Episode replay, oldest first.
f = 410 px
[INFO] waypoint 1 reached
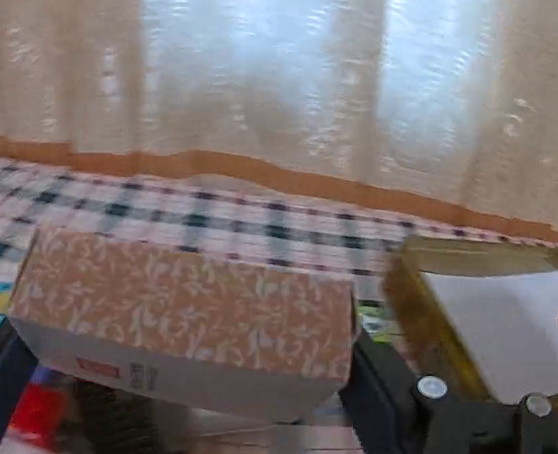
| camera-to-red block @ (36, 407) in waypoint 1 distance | 17.6 centimetres |
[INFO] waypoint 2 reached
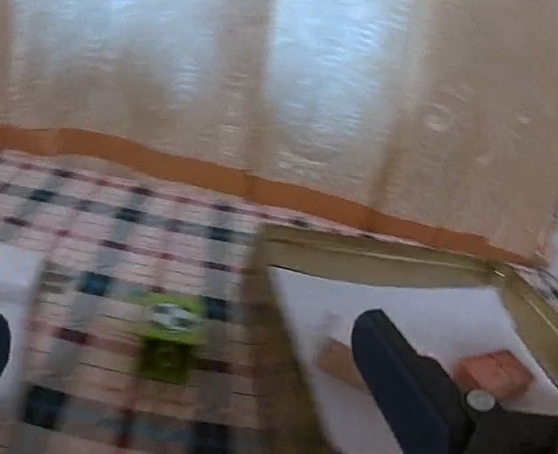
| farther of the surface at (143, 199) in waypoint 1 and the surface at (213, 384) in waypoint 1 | the surface at (143, 199) in waypoint 1 |
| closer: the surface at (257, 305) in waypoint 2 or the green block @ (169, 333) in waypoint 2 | the green block @ (169, 333) in waypoint 2 |
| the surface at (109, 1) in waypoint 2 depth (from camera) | 35.4 centimetres |
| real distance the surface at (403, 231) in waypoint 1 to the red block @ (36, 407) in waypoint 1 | 43.1 centimetres |
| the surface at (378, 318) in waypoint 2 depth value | 10.5 centimetres |
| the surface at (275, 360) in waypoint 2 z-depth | 21.0 centimetres |
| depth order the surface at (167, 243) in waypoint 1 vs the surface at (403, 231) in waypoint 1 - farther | the surface at (403, 231) in waypoint 1 |
